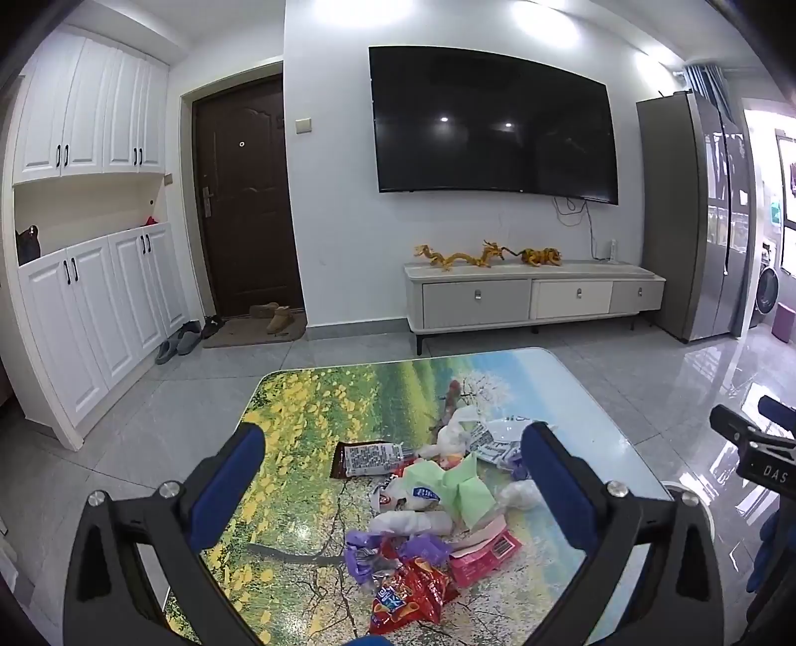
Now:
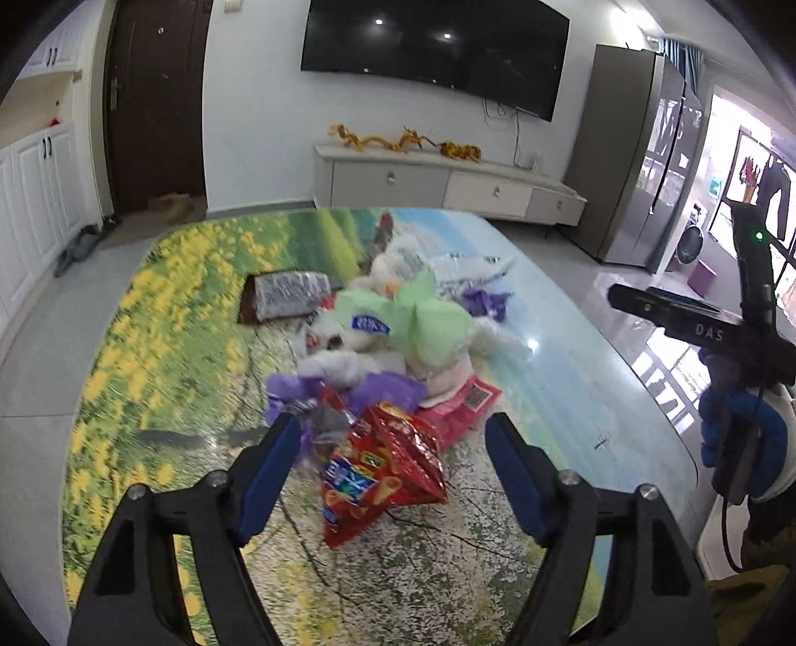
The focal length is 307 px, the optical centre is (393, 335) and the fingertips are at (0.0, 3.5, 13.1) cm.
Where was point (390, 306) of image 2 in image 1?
[443, 486]
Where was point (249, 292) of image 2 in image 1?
[340, 456]
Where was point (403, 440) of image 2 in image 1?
[423, 584]
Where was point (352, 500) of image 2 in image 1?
[389, 611]
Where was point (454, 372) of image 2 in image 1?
[487, 529]
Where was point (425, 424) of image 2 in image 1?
[440, 575]
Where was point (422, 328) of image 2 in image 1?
[462, 501]
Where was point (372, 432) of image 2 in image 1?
[408, 575]
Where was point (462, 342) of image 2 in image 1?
[498, 506]
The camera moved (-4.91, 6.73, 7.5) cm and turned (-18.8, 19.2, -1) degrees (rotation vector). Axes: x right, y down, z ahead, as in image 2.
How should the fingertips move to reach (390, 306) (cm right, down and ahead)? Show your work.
In image 1: (443, 486)
Lens distortion: too large to triangulate
Depth ≈ 21.6 cm
Right of the camera = (x - centre x) × depth / focal length = (390 - 393) × 21.6 / 307 = -0.2 cm
Down from the camera = (y - centre y) × depth / focal length = (306 - 335) × 21.6 / 307 = -2.0 cm
From the fingertips = (right, down, depth) - fingertips = (-0.2, -2.0, 21.6) - (0.0, 3.5, 13.1) = (-0.2, -5.5, 8.5) cm
Would closing now pinch that exact spot? no
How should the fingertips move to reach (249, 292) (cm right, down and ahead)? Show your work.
In image 1: (340, 456)
Lens distortion: too large to triangulate
Depth ≈ 24.7 cm
Right of the camera ≈ -12.7 cm
Down from the camera ≈ -3.8 cm
From the fingertips = (right, down, depth) - fingertips = (-12.7, -3.8, 24.7) - (0.0, 3.5, 13.1) = (-12.7, -7.3, 11.6) cm
Would closing now pinch that exact spot? no
